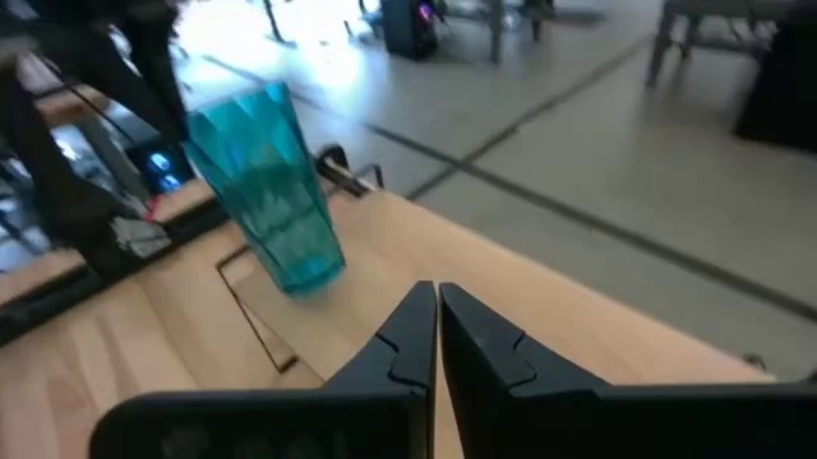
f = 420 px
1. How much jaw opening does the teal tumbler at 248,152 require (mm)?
~72 mm
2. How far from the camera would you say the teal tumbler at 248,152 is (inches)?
~11.5 in
